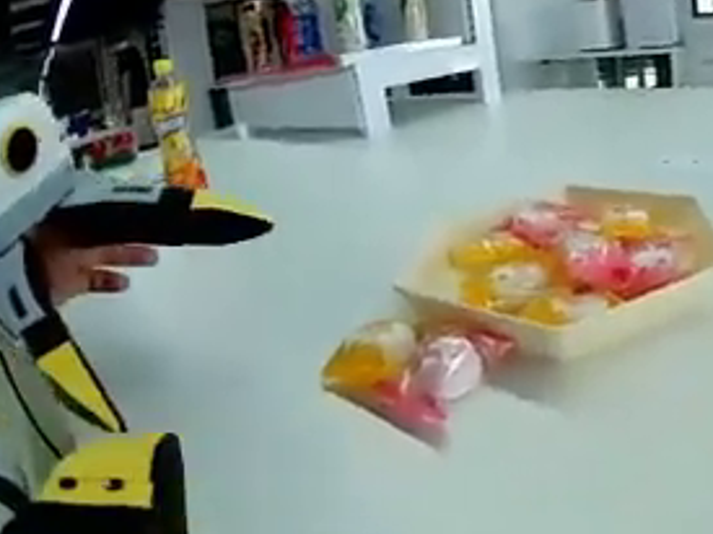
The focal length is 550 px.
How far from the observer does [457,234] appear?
1.318 ft

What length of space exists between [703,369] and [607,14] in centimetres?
267.2

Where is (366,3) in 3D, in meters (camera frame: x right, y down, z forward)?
(0.002, -0.664, 1.282)

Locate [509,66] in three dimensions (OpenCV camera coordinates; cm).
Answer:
(79.5, -107.4, 268.7)

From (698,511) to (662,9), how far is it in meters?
2.560

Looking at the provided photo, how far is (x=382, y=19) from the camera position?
4.217 feet

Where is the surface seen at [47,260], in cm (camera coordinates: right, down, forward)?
(-19.0, 0.3, 29.5)

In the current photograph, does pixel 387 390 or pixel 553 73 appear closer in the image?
pixel 387 390

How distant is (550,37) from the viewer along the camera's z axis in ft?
9.302

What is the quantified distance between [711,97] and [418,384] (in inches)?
37.25

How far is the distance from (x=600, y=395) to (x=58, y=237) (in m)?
0.310

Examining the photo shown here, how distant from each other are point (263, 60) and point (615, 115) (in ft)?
3.426

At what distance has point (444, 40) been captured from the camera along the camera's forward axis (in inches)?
43.94

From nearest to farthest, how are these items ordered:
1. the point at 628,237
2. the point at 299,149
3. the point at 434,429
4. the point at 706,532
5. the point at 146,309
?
the point at 706,532, the point at 434,429, the point at 628,237, the point at 146,309, the point at 299,149

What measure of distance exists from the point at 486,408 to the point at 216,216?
0.176 meters

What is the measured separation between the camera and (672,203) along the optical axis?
0.342 metres

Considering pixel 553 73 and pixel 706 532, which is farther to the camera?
pixel 553 73

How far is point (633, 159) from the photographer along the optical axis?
558mm

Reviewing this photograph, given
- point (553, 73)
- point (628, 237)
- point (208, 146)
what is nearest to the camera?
point (628, 237)

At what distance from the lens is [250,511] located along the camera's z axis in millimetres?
220

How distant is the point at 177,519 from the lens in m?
0.094

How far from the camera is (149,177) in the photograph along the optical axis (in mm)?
1157

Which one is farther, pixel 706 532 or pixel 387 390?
pixel 387 390
